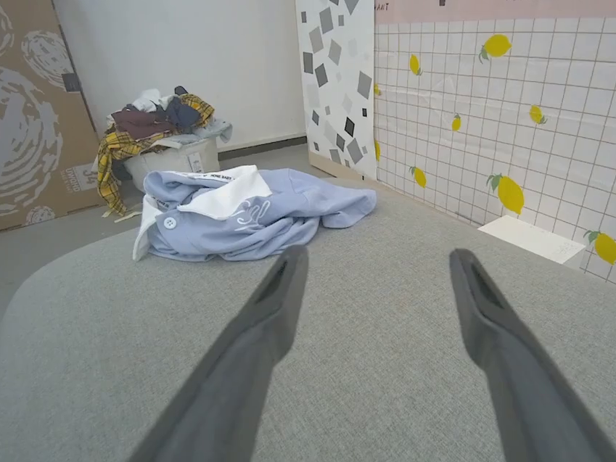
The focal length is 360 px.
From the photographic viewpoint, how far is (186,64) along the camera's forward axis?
5.493ft

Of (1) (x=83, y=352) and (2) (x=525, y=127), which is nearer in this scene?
(1) (x=83, y=352)

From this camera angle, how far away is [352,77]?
48.23 inches

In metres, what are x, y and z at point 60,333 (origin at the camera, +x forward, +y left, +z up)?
(0.357, 0.223, -0.094)

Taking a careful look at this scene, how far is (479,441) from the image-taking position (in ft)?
0.64

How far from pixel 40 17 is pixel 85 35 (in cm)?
27.1

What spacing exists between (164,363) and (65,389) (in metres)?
0.07

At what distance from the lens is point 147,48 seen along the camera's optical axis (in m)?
1.58

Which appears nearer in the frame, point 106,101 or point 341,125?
point 341,125

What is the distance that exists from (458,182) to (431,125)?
0.18 m

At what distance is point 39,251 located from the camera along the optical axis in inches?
50.72

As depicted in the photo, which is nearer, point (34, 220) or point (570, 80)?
point (570, 80)

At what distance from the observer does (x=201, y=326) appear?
0.33 meters

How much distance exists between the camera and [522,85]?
28.10 inches

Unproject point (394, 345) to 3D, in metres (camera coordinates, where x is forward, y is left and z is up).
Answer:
(0.265, -0.065, -0.086)

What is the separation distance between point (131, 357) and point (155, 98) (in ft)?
4.23

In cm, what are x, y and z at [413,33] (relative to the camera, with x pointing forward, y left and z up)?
(93.5, -28.8, 54.4)

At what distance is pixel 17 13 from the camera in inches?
46.66

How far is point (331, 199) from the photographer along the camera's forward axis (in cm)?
44.3

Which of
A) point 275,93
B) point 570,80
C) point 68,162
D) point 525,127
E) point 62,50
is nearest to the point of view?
point 570,80

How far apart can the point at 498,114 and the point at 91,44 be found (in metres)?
1.55

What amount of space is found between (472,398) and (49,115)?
1.58 meters

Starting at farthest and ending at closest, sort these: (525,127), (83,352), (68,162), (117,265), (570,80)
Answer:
1. (68,162)
2. (525,127)
3. (570,80)
4. (117,265)
5. (83,352)
